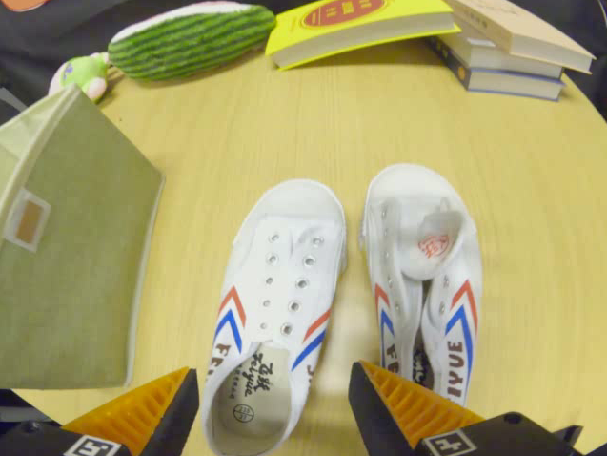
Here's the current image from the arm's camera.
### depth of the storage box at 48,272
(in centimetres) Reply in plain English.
Seen from the camera, the storage box at 48,272 lies at a depth of 16.4 cm.

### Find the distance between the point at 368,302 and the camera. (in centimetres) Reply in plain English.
The distance between the lens and the point at 368,302 is 24.8 cm.

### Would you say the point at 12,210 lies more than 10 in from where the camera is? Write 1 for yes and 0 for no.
0

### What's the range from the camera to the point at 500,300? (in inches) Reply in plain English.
Seen from the camera, the point at 500,300 lies at a depth of 8.9 in.

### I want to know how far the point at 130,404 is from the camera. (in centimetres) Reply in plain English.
Relative to the camera, the point at 130,404 sits at a depth of 8.8 cm.

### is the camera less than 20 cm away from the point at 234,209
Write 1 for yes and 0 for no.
0

